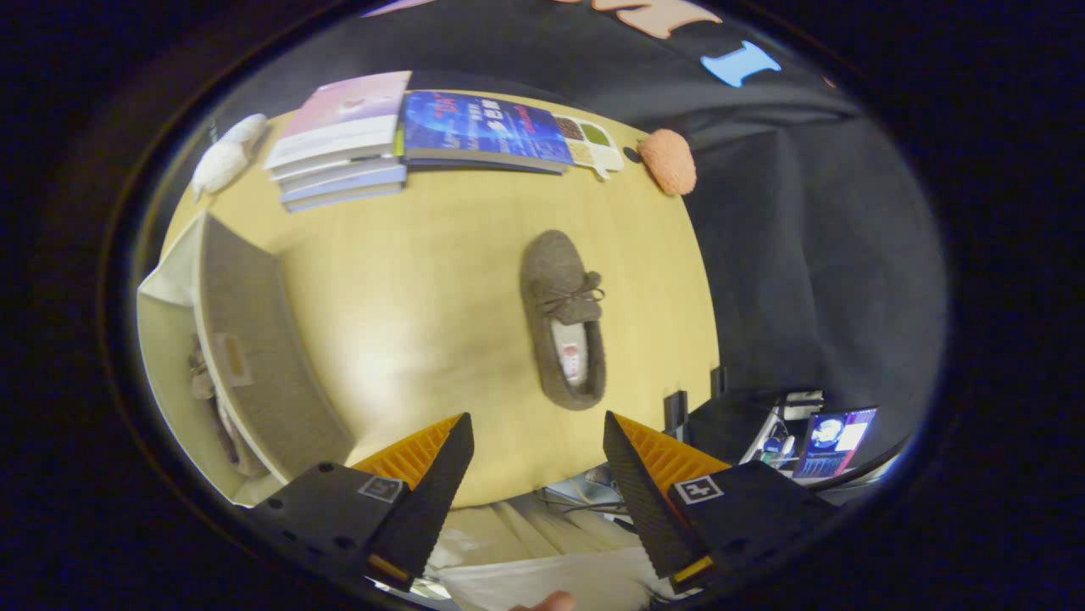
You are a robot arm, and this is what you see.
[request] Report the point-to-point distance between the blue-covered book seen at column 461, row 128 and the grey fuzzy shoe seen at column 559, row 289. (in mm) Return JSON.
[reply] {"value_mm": 287}
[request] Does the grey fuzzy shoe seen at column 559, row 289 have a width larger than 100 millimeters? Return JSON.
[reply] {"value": false}
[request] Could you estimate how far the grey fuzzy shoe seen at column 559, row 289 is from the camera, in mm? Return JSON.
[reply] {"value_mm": 296}
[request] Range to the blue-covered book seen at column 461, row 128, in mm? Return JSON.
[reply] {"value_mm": 276}
